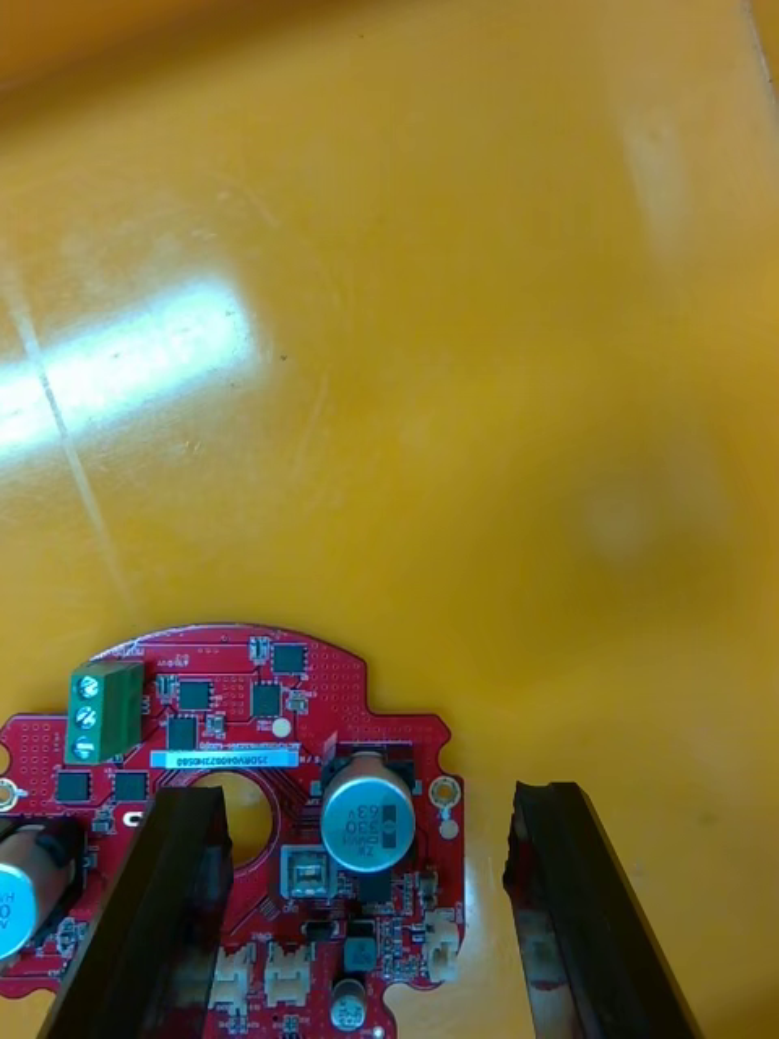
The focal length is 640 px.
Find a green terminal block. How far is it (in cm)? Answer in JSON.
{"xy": [106, 711], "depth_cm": 11.0}
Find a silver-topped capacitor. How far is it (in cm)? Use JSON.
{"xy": [365, 812], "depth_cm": 10.6}
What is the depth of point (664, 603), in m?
0.127
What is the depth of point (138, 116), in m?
0.116
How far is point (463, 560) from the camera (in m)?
0.125
